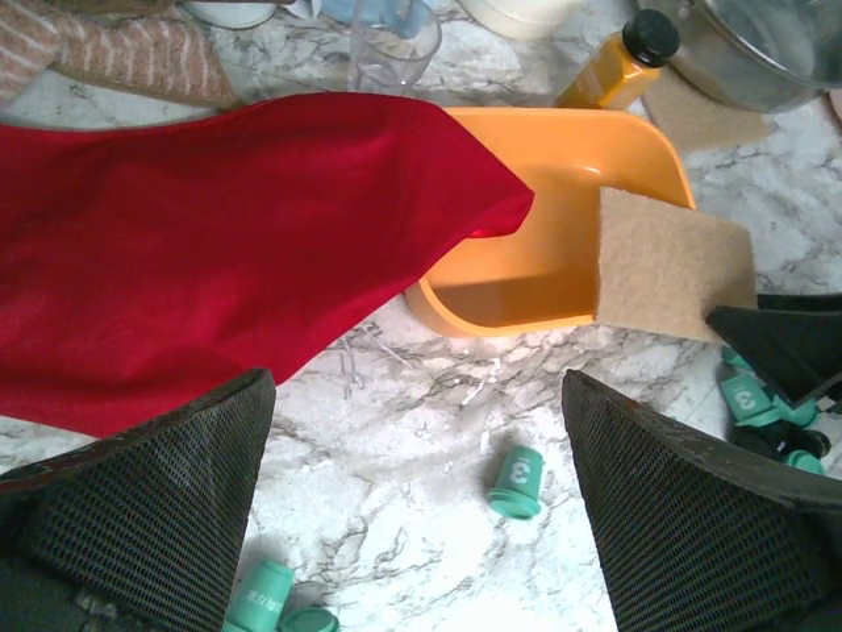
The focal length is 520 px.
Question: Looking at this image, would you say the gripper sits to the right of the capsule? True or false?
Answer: false

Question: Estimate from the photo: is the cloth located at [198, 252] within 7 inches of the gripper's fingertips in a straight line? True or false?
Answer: false

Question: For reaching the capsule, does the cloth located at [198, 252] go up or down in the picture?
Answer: down

